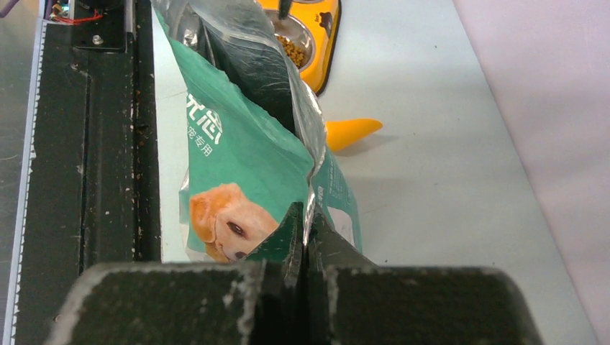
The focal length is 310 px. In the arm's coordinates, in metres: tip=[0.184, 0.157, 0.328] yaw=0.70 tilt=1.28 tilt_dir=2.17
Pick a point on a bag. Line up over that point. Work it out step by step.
Bag: pixel (263, 167)
Where the gripper would land: (237, 265)
Gap right in the picture ≈ -0.021 m (measured in the arm's xy plane; from this camera angle, the point appears right of the landing spot)
Gap up in the picture ≈ 0.020 m
Picture right, in the arm's axes = (cos(yaw), sin(yaw)) = (cos(0.70), sin(0.70)) = (0.765, 0.644)
Picture up, in the arm's axes = (-sin(yaw), cos(yaw)) = (-0.644, 0.765)
Move = gap right × picture right + gap up × picture up = -0.021 × (0.765, 0.644) + 0.020 × (-0.644, 0.765) = (-0.029, 0.002) m
Target = tip + move = (0.184, 0.157) + (-0.029, 0.002) = (0.155, 0.159) m
Distance to move = √((-0.029)² + 0.002²) = 0.029 m
Lined up to begin with (within 0.02 m)? 0.029 ≥ 0.02, so no
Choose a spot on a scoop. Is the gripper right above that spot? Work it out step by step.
Scoop: pixel (348, 131)
Where the gripper would land: (237, 265)
Gap right in the picture ≈ 0.151 m
Gap up in the picture ≈ 0.205 m
Picture right, in the arm's axes = (cos(yaw), sin(yaw)) = (cos(0.70), sin(0.70)) = (0.765, 0.644)
Picture up, in the arm's axes = (-sin(yaw), cos(yaw)) = (-0.644, 0.765)
Move = gap right × picture right + gap up × picture up = 0.151 × (0.765, 0.644) + 0.205 × (-0.644, 0.765) = (-0.017, 0.254) m
Target = tip + move = (0.184, 0.157) + (-0.017, 0.254) = (0.167, 0.411) m
Distance to move = √((-0.017)² + 0.254²) = 0.255 m
Lined up (within 0.02 m)? 0.255 ≥ 0.02, so no
